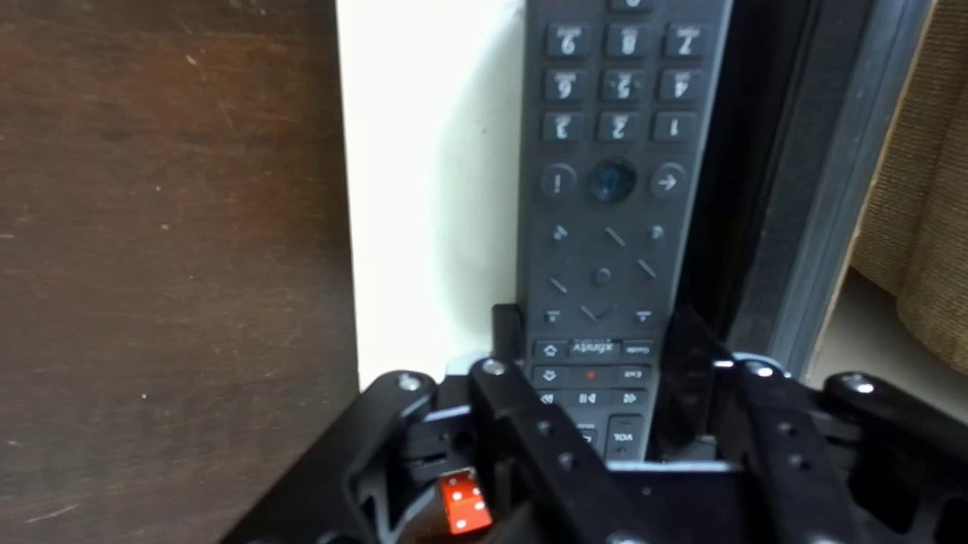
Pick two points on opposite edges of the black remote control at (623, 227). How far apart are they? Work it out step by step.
Real span ≈ 4.4 cm
Opposite edges: (519, 222), (686, 230)
Span in pixels = √((686 − 519)² + (230 − 222)²) = 167 px
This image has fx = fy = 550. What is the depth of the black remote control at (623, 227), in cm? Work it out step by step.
Depth = focal length × real span / span in pixels = 550 × 4.4 / 167 = 14.5 cm
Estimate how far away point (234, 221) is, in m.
0.147
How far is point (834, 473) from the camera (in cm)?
8.6
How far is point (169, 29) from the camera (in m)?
0.126
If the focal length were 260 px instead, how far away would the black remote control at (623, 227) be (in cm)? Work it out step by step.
Depth = focal length × real span / span in pixels = 260 × 4.4 / 167 = 6.9 cm
